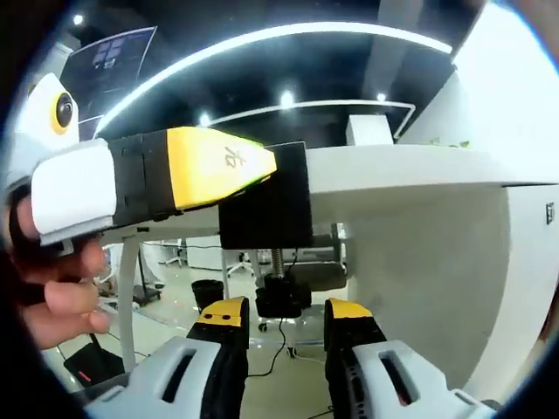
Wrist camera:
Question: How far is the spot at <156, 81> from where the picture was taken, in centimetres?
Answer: 150 cm

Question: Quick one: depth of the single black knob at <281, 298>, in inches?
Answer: 4 in

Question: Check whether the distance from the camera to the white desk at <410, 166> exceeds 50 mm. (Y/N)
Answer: Y

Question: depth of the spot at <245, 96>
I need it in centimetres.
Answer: 275 cm

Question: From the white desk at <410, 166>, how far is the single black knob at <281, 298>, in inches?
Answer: 4 in

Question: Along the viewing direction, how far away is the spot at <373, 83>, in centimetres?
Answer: 242 cm

